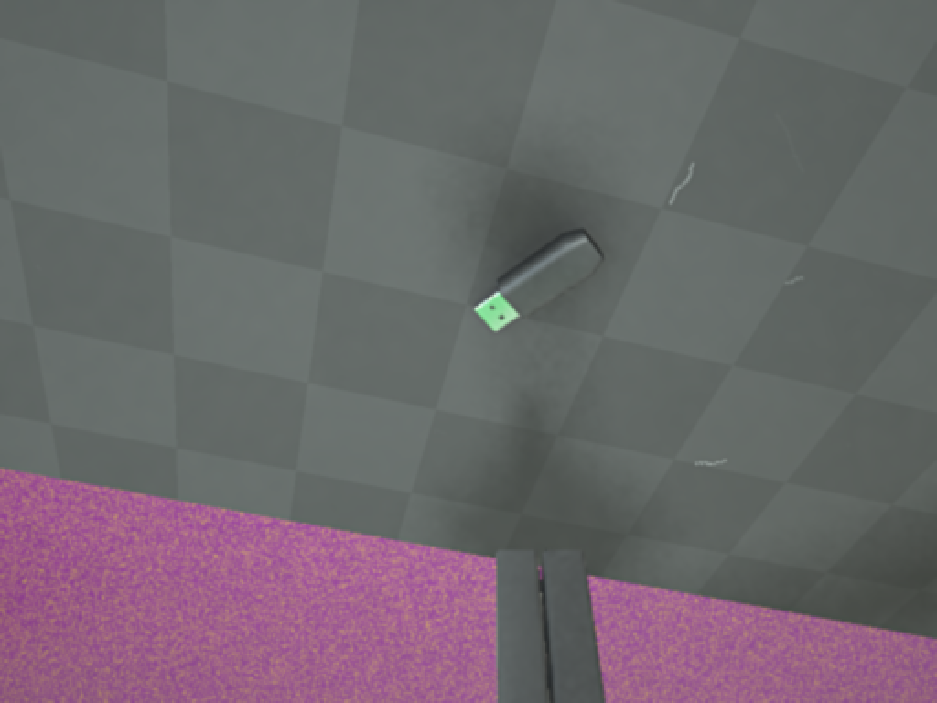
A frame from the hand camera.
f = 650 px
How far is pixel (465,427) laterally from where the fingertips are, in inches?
My estimate is 0.7 in left.
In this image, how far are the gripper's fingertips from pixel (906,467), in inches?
My estimate: 9.0 in.
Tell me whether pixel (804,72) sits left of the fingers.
no
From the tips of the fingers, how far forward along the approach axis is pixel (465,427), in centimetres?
Roughly 12.0 cm.
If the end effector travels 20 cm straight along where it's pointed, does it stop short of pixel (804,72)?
no
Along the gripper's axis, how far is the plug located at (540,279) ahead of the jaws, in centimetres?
The plug located at (540,279): 11.1 cm.
